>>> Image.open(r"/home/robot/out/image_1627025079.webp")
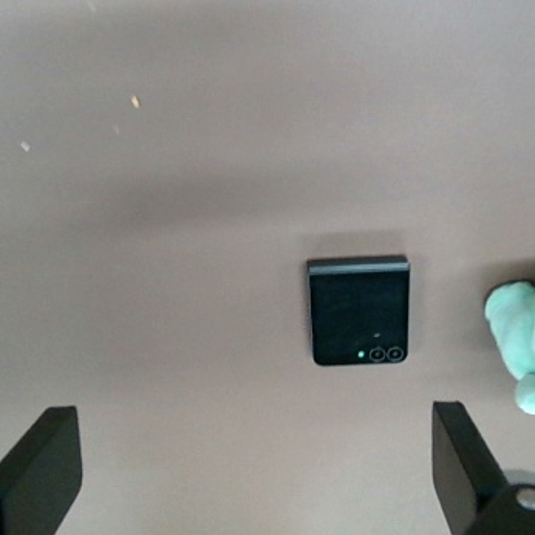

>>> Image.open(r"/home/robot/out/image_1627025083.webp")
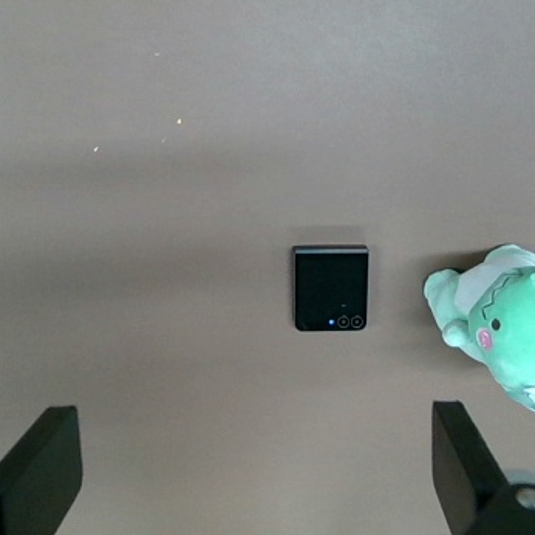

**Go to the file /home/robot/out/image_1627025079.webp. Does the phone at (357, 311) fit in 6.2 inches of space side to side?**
Yes

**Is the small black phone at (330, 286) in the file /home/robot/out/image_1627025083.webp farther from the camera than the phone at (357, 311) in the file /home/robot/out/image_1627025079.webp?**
Yes

